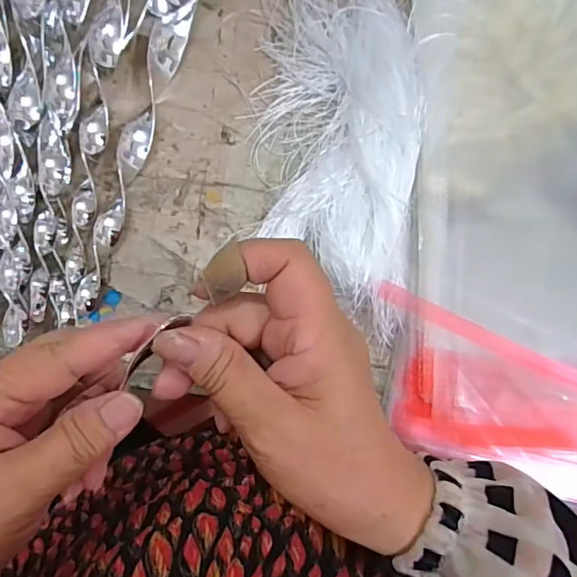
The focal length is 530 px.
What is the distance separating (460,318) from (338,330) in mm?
172

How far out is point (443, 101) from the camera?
0.368 m

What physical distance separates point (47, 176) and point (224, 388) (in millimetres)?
204

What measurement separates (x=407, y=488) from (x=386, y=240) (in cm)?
17.6

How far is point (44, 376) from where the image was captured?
18.7cm

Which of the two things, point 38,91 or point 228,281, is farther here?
point 38,91

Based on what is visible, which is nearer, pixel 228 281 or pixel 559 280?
pixel 228 281

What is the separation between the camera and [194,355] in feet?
0.647

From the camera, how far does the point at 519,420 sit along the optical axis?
0.336m

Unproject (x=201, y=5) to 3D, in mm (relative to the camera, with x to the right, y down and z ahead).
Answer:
(-61, -193, 383)

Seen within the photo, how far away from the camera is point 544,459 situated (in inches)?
13.13

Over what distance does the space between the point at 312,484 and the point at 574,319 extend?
258 mm

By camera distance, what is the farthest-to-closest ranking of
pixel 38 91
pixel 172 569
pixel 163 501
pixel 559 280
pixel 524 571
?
pixel 559 280, pixel 38 91, pixel 163 501, pixel 172 569, pixel 524 571

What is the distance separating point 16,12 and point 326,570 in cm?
36.7

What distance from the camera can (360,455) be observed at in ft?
0.625

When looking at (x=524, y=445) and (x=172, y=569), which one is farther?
(x=524, y=445)

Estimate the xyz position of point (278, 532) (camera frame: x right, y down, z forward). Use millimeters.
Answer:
(-5, 120, 246)

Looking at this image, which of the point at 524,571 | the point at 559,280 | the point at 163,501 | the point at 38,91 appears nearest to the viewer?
the point at 524,571

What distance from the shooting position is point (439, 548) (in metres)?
0.205

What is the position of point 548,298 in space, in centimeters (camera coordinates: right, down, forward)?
(17.6, 1.0, 36.4)

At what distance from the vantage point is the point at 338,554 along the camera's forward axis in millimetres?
248

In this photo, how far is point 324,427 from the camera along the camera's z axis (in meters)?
0.186
